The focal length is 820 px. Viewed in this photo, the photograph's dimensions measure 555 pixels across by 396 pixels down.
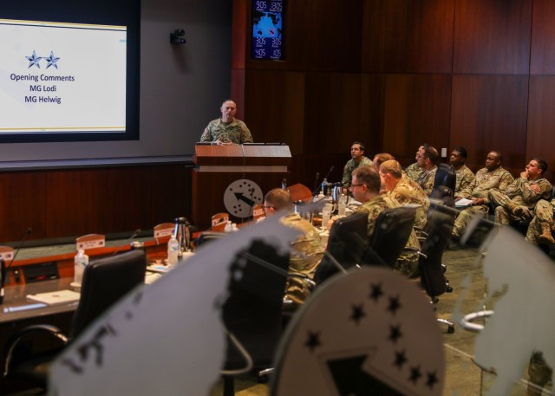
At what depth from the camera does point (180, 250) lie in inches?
181

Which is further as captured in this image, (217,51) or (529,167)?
(217,51)

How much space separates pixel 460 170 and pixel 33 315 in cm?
669

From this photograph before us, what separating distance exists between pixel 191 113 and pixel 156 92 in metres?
0.56

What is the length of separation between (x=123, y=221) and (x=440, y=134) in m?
4.05

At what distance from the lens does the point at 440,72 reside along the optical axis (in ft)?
33.5

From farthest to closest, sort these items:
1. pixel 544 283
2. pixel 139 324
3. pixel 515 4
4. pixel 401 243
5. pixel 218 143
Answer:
pixel 515 4, pixel 218 143, pixel 401 243, pixel 544 283, pixel 139 324

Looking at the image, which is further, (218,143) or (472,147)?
(472,147)

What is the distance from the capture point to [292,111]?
10383mm

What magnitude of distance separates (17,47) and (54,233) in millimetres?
1948

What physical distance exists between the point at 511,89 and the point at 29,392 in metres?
6.85

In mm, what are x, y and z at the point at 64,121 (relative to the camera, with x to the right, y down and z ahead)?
(-2293, -822, 8828)

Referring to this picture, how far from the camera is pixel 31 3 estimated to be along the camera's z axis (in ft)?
27.9

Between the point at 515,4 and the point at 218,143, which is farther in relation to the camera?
the point at 515,4

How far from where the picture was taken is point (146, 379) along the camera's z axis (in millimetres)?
701

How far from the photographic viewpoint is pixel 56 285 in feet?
13.2

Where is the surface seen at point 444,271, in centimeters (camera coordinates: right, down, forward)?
(60, 27, 296)

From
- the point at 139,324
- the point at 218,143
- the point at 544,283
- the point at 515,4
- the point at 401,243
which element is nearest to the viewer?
the point at 139,324

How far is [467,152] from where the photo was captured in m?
9.80

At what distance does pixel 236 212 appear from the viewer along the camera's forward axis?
780cm

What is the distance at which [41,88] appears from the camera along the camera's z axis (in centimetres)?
860

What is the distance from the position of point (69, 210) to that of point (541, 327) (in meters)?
7.76

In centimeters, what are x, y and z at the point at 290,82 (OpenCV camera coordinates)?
(16, -145, 1030)
